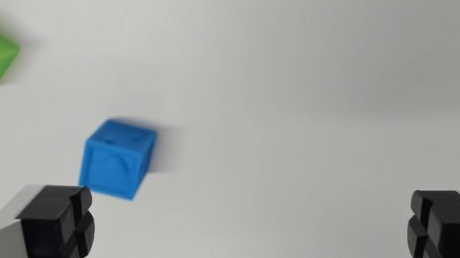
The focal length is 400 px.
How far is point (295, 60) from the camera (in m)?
0.406
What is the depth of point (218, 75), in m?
0.411
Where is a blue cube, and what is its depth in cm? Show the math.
Pixel: (117, 159)
Edges: (107, 195), (125, 123)
Size in the image = √((125 − 107)² + (195 − 123)²) = 74 px
Actual size ≈ 7.5 cm
Distance from the camera = focal length × actual size / size in the image = 400 × 7.5 / 74 = 40.5 cm
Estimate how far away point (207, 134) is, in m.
0.432
